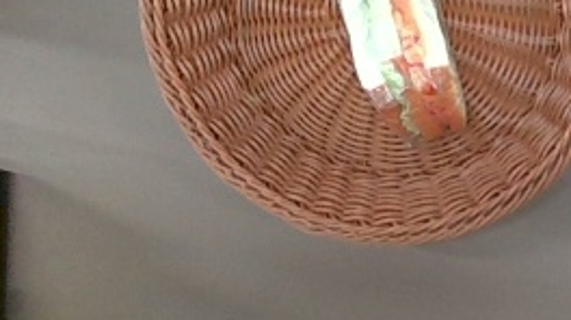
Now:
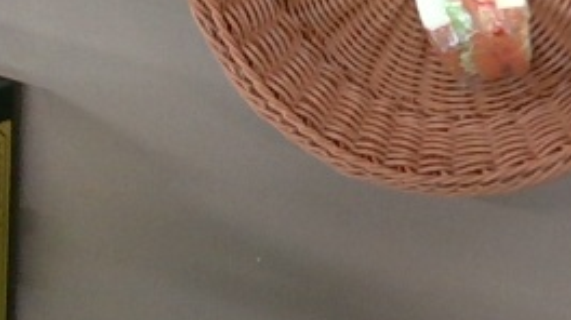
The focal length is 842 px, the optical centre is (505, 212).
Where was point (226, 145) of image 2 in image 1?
[198, 217]
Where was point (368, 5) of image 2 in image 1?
[320, 80]
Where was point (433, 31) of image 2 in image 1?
[372, 91]
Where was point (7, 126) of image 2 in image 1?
out of view
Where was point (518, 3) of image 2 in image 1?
[442, 63]
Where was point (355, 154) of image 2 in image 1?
[315, 212]
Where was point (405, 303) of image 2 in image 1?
out of view
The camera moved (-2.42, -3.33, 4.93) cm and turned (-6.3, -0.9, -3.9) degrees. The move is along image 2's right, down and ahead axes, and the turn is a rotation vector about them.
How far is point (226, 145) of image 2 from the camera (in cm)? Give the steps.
Same point in image 1: (198, 217)
Lens distortion: small
With the camera's turn undone = (198, 217) rotated by (6.3, 0.9, 3.9) degrees = (214, 104)
Shift in y = 104 - 145 = -41 px
Pixels from centre = 104 - 212 = -108 px
Depth = (focal length · move down - pixels from centre · move ahead) / shift = (842 · (-3.33) - (-108) · 4.93) / (-41) = (-2803.86 - (-532.44)) / (-41) = -2271.42 / (-41) = 55.4 cm
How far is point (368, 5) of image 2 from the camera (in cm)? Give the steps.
Same point in image 1: (320, 80)
Lens distortion: small
With the camera's turn undone = (320, 80) rotated by (6.3, 0.9, 3.9) degrees = (342, -28)
Shift in y = -28 - 5 = -33 px
Pixels from centre = -28 - 212 = -240 px
Depth = (focal length · move down - pixels from centre · move ahead) / shift = (842 · (-3.33) - (-240) · 4.93) / (-33) = (-2803.86 - (-1183.2)) / (-33) = -1620.66 / (-33) = 49.1 cm
